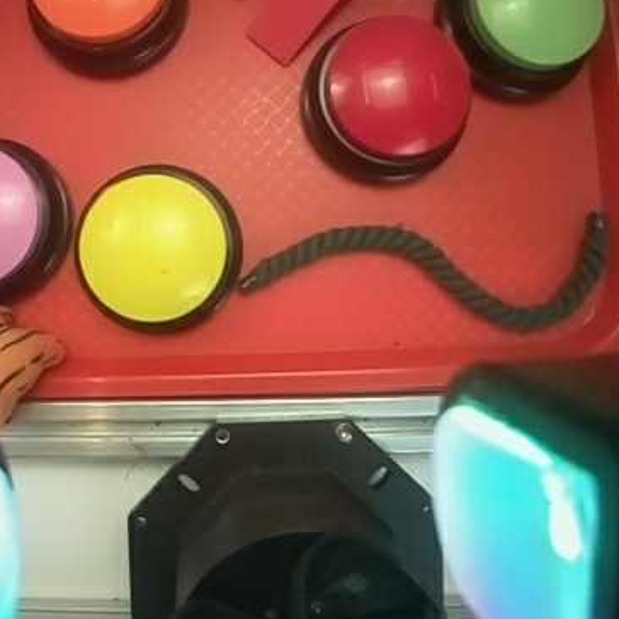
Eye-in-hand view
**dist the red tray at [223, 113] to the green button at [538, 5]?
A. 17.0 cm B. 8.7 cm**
A

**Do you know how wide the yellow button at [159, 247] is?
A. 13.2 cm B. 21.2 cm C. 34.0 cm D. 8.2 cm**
D

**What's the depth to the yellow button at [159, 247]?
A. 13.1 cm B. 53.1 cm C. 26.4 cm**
C

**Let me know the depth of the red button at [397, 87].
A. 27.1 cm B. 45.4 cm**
A

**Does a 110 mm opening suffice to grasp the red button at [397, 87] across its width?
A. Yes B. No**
A

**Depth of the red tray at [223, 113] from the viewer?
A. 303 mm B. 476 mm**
A

